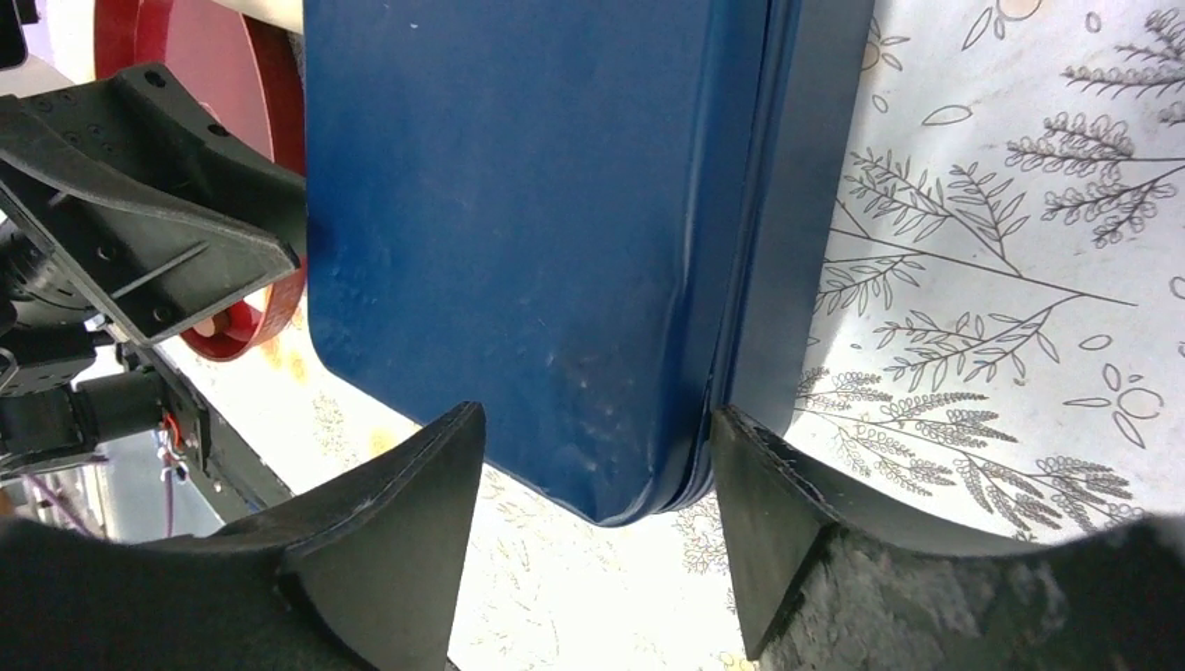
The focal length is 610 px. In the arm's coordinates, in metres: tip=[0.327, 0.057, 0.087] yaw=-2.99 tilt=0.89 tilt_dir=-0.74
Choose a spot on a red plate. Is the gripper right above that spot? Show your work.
Red plate: at (224, 52)
Where the gripper would land: (607, 411)
Offset right in the image ≈ -0.369 m
Offset up in the image ≈ 0.150 m
Image right, in the arm's axes = (cos(yaw), sin(yaw)) = (cos(-2.99), sin(-2.99)) = (-0.989, -0.151)
Image up, in the arm's axes = (-sin(yaw), cos(yaw)) = (0.151, -0.989)
Move = offset right × image right + offset up × image up = -0.369 × (-0.989, -0.151) + 0.150 × (0.151, -0.989) = (0.388, -0.093) m
Target = tip + move = (0.327, 0.057) + (0.388, -0.093) = (0.715, -0.036) m
Distance to move = √(0.388² + (-0.093)²) = 0.399 m
Lined up (within 0.02 m)? 0.399 ≥ 0.02, so no
